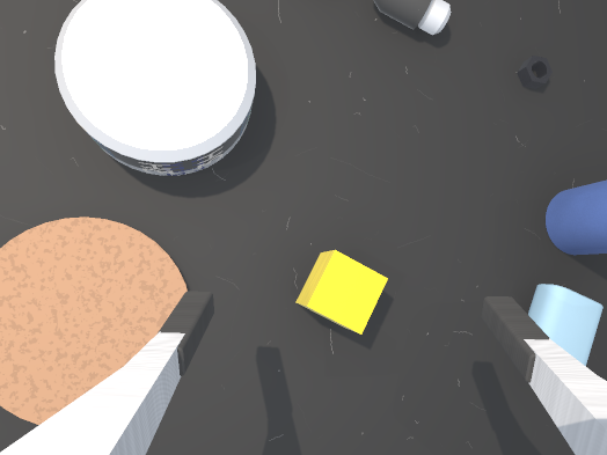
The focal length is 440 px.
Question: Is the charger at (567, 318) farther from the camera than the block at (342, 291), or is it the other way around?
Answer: the charger

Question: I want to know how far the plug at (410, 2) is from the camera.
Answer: 24.2 cm

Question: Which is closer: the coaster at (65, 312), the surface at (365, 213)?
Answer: the coaster at (65, 312)

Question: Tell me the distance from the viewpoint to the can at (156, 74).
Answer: 19.6 cm

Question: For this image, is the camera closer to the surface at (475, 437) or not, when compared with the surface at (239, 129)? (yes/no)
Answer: no

